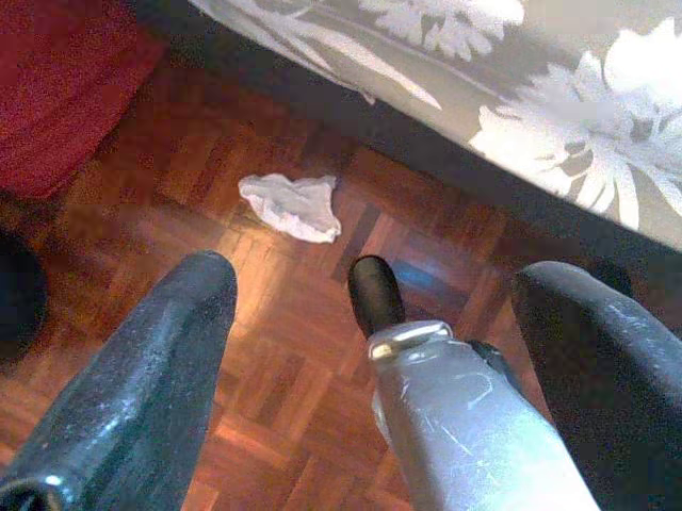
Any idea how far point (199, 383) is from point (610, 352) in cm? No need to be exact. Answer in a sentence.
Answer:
They're about 7 cm apart.
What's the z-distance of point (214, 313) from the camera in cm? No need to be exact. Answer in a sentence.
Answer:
Its depth is about 8 cm.
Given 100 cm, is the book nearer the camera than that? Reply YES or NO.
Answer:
I can't answer that: there isn't a book in the photo.
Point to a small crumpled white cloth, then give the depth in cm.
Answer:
(290, 205), 66 cm
